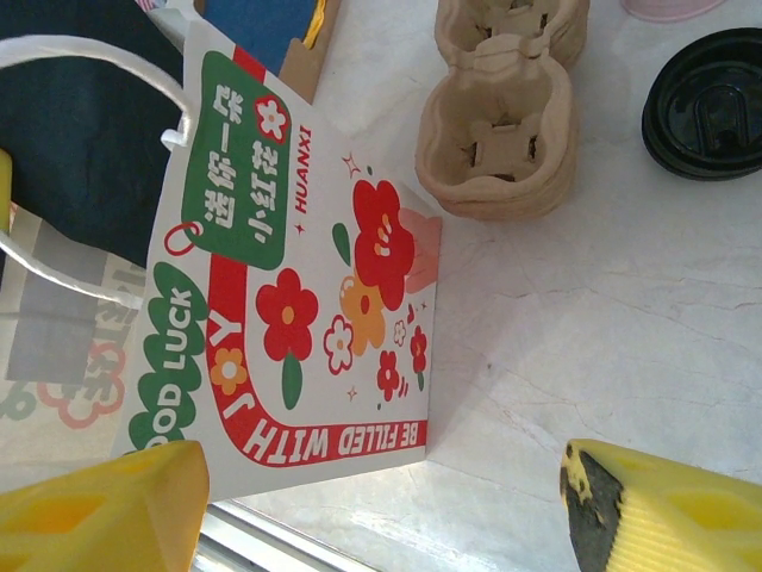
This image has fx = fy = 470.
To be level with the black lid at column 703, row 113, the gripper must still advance 0.263 meters.
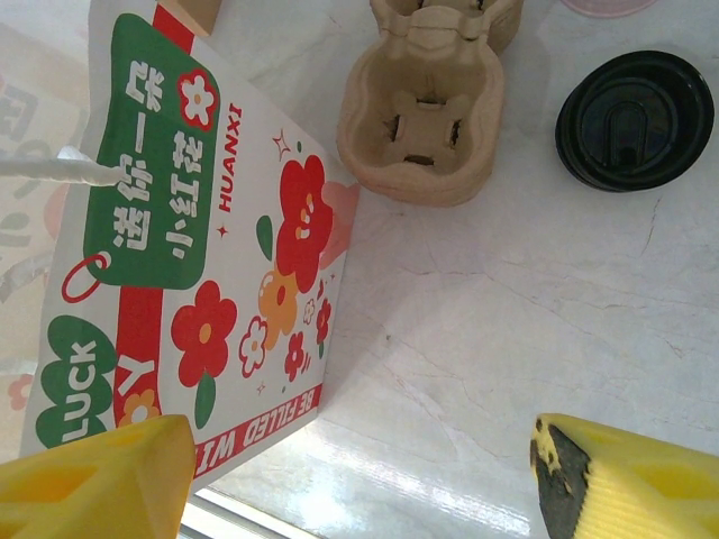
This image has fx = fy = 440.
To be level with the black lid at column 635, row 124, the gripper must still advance 0.256 meters.
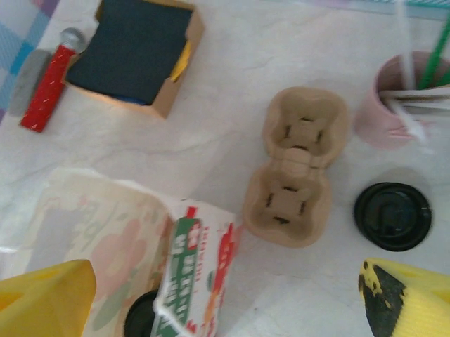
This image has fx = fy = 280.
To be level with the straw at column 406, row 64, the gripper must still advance 0.288 meters.
